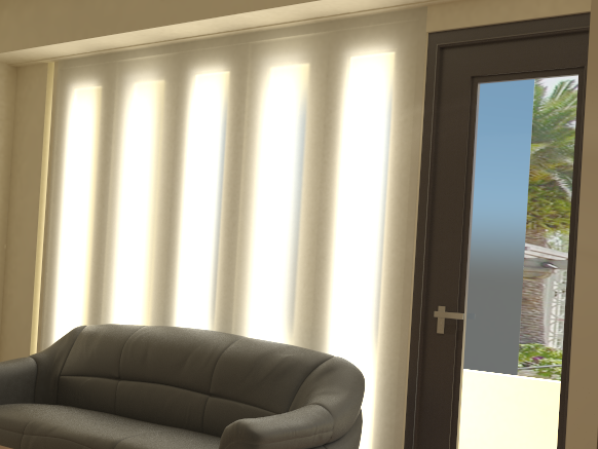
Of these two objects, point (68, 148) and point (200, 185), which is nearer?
point (200, 185)

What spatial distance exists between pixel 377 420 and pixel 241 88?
2000 millimetres

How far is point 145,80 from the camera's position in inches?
223

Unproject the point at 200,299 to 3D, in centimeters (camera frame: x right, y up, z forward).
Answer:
(-56, -43, 523)

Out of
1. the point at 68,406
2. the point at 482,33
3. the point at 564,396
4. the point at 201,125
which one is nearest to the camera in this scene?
the point at 564,396

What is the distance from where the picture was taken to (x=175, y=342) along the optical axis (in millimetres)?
4825

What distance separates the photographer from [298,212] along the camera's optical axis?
4852 millimetres

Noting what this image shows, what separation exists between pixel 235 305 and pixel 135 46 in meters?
1.78

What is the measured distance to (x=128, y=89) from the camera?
574cm

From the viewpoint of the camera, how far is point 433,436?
14.1 ft

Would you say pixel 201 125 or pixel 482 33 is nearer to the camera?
pixel 482 33

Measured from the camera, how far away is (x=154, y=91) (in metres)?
5.60

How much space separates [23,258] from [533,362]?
3.73 meters

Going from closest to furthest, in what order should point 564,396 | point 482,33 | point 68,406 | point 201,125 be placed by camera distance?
point 564,396 → point 482,33 → point 68,406 → point 201,125

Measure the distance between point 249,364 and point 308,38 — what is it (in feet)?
5.77

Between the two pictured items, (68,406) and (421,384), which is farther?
(68,406)

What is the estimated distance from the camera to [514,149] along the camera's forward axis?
4211mm

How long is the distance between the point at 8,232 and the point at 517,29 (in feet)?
12.7

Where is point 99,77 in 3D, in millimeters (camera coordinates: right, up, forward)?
(-1284, 942, 5927)

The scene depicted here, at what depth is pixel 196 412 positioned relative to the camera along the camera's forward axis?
456 centimetres

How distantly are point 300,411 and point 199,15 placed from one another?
228 centimetres

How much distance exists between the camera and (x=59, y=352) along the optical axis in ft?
17.6

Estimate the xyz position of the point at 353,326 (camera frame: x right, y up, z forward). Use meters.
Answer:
(0.28, -0.51, 4.58)
